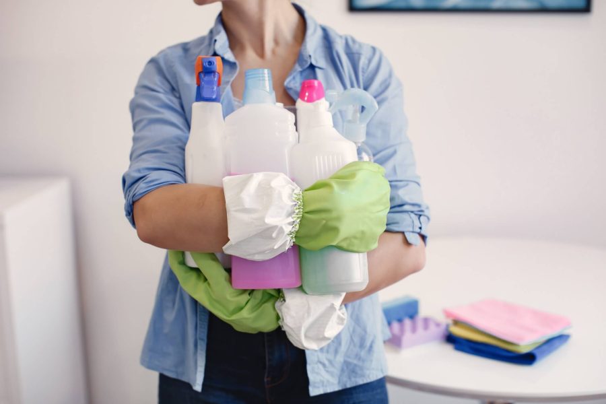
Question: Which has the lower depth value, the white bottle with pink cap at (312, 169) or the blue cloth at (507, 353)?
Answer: the white bottle with pink cap

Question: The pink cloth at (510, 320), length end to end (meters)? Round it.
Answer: around 0.22 meters

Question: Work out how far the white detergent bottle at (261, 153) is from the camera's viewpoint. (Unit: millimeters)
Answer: around 1132 millimeters

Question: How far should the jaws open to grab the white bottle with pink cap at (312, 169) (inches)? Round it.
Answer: around 3 inches

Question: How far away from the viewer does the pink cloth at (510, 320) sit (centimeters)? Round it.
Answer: around 163 centimeters

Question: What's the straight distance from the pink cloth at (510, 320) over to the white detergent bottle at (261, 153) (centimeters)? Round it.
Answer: around 70 centimeters

